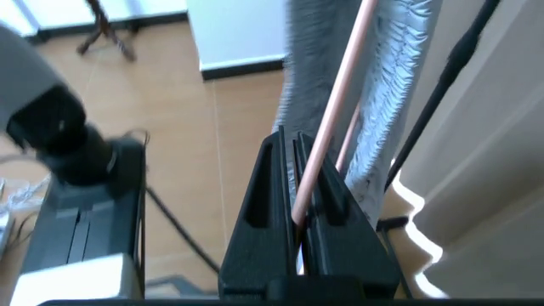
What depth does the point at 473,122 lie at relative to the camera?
0.62 meters

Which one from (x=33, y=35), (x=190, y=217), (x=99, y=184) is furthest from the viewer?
(x=33, y=35)

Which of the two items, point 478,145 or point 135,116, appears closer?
point 478,145

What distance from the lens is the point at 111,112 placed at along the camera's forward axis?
64.89 inches

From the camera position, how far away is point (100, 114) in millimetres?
1647

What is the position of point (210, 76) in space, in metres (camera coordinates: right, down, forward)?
(-0.386, -0.500, 1.768)

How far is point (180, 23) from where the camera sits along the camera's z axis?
2264 millimetres

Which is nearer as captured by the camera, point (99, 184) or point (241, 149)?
point (99, 184)

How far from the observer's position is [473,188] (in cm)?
68.4

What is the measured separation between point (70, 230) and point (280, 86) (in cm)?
141.8

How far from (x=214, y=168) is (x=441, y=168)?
0.95m

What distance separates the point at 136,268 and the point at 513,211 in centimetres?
75.0

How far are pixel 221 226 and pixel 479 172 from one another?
901 millimetres

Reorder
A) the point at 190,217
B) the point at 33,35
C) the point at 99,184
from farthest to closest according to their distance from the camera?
1. the point at 33,35
2. the point at 190,217
3. the point at 99,184

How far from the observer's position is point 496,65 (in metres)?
0.53

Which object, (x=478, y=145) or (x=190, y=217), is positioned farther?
(x=190, y=217)

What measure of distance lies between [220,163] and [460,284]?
1041 millimetres

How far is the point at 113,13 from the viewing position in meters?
2.17

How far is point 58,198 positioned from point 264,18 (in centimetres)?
145.1

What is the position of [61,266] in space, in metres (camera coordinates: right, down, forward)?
(-0.274, 0.148, 0.356)

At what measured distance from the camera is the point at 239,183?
4.188ft

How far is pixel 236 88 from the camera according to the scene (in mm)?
1699

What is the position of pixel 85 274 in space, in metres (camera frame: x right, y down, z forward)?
(-0.237, 0.155, 0.348)
